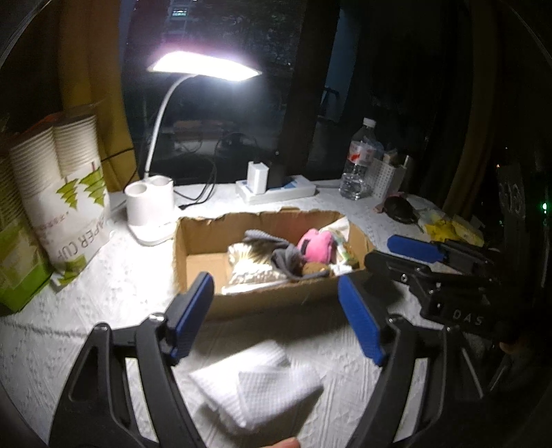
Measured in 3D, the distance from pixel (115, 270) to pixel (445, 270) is 63.2 cm.
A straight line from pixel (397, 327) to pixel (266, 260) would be 21.1 cm long.
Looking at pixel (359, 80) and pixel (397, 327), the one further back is pixel (359, 80).
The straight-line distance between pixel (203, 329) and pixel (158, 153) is 39.3 cm.
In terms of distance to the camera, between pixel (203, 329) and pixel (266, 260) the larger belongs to pixel (266, 260).
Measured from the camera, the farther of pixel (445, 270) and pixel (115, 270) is pixel (445, 270).
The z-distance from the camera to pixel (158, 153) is 41.3 cm.
